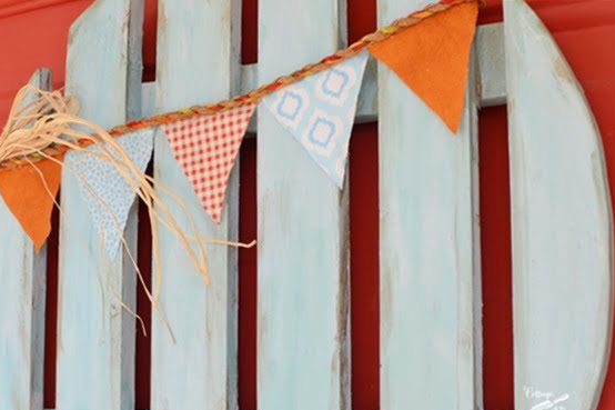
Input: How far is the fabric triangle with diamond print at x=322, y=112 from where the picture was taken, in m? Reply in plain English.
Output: That's 1.55 meters.
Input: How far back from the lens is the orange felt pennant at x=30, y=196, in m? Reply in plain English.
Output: Around 1.72 meters.
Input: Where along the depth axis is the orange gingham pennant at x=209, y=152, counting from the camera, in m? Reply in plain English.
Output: Maybe 1.61 meters.
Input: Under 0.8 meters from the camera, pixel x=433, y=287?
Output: nope
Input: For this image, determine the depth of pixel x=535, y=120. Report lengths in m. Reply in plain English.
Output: About 1.45 meters from the camera.
